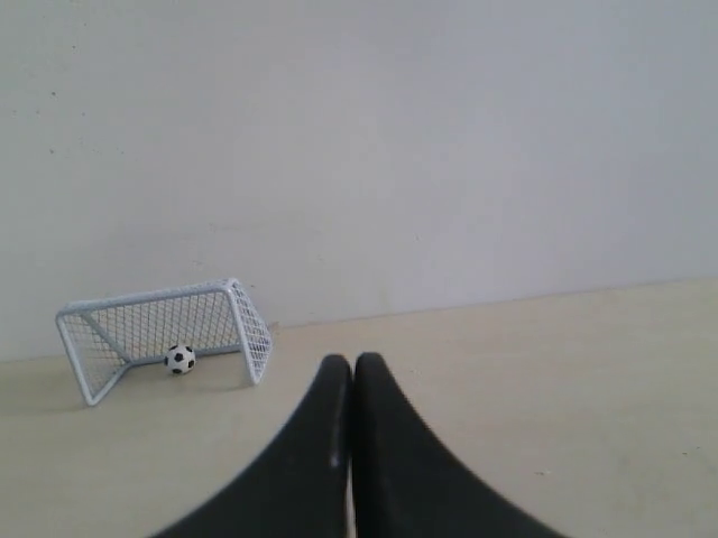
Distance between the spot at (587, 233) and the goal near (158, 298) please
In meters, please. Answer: 0.509 metres.
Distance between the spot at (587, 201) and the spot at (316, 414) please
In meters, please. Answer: 0.649 metres.
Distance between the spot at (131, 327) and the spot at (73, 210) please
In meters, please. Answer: 0.176 metres.
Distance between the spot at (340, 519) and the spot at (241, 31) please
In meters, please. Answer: 0.658 metres.
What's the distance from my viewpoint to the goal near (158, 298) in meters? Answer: 0.608 metres.
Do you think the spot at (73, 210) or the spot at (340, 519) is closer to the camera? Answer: The spot at (340, 519).
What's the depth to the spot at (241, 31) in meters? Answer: 0.643 metres.
